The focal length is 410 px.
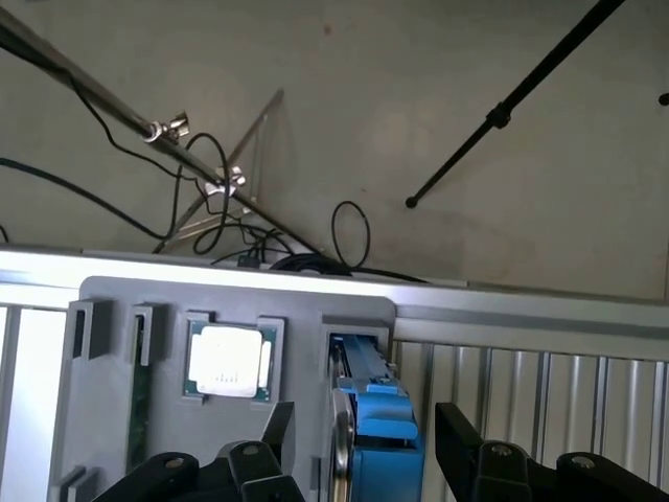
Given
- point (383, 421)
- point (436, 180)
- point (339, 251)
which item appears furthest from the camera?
point (339, 251)

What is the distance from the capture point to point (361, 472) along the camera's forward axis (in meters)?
0.116

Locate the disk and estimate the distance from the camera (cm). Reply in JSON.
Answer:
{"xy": [382, 418], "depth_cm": 11.0}

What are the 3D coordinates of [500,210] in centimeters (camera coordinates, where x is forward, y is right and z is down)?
(112.3, 45.6, -12.4)

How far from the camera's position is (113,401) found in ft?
0.867

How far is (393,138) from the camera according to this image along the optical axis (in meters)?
1.127

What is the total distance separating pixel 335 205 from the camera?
111.3 centimetres

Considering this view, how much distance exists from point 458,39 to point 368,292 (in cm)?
112.8

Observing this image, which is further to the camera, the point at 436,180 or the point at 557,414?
the point at 436,180

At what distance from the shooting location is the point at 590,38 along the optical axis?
115.6cm

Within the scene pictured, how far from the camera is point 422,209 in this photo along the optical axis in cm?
111.9

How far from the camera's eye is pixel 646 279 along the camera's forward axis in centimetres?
112.3

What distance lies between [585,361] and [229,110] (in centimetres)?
106.9

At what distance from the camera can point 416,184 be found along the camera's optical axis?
112.2 cm

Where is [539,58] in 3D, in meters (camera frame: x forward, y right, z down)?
(1.151, 0.583, -0.559)

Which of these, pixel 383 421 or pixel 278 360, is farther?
pixel 278 360

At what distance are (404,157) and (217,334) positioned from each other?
964 mm

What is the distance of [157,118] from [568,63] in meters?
1.158
